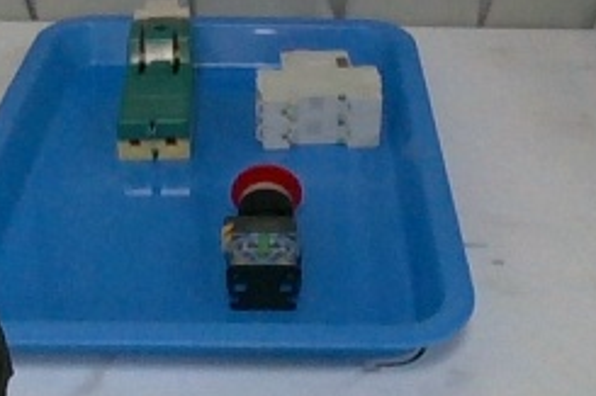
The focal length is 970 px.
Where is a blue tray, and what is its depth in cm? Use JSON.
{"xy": [88, 246], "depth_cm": 53.0}
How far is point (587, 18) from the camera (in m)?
0.76
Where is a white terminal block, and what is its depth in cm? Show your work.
Pixel: (315, 100)
Opposite edges: (259, 100), (380, 100)
Size in the image = 380 - 259 = 121 px
True size ≈ 7.4 cm
Depth = focal length × true size / size in the image = 970 × 7.4 / 121 = 59.3 cm
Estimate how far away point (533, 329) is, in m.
0.48
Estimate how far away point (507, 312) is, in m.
0.49
